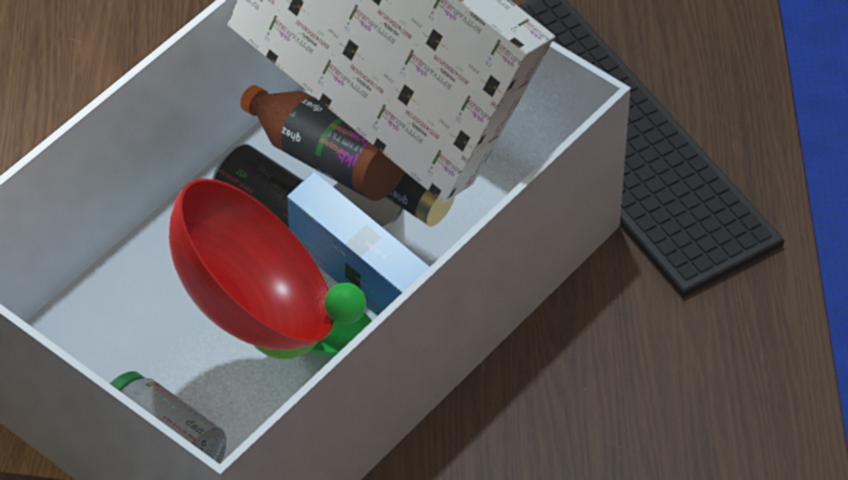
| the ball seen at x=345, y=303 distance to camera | 8.2 ft. |
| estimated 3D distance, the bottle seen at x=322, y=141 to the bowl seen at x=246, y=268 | 0.5 ft. |
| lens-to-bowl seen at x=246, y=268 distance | 8.5 ft. |
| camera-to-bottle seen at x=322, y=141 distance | 8.7 ft. |
